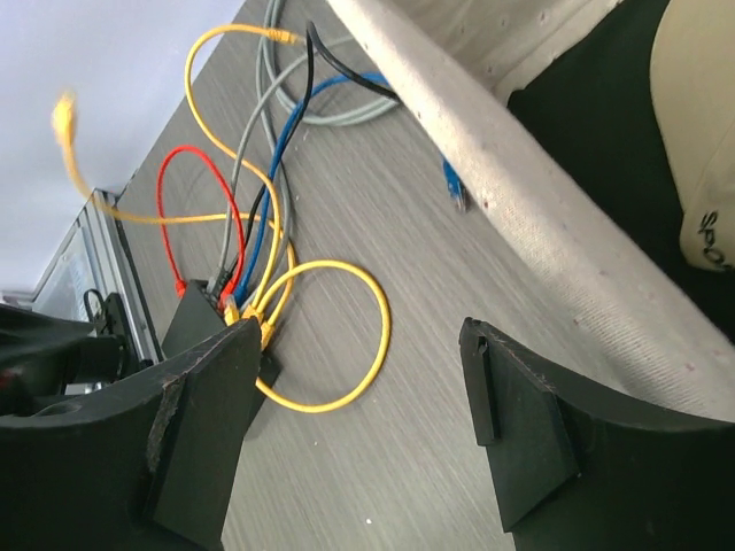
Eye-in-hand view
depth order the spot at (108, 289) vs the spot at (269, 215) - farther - the spot at (108, 289)
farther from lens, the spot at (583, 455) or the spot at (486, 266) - the spot at (486, 266)
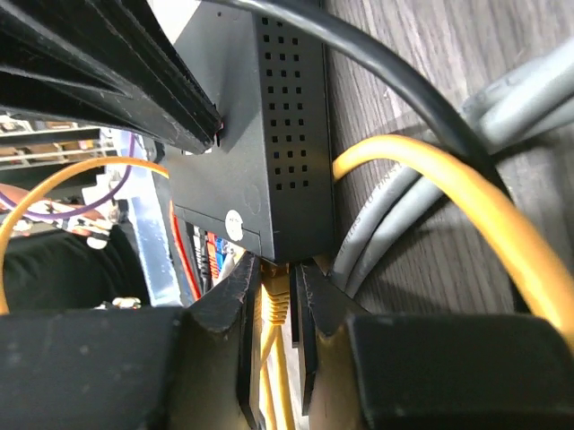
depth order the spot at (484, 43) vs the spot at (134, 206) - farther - the spot at (134, 206)
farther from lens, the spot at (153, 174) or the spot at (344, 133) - the spot at (153, 174)
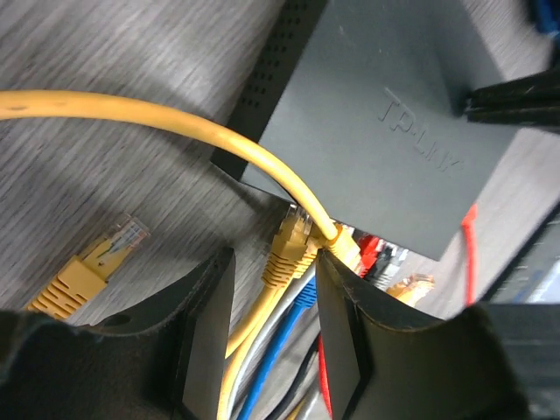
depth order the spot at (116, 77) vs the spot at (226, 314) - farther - the spot at (226, 314)
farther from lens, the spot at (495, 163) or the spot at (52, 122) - the spot at (495, 163)
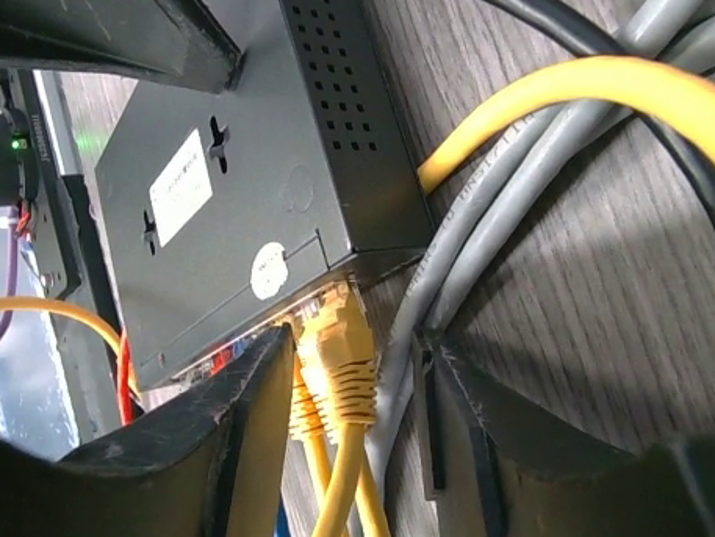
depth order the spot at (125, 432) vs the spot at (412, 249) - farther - the spot at (412, 249)
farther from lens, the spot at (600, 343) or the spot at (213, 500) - the spot at (600, 343)
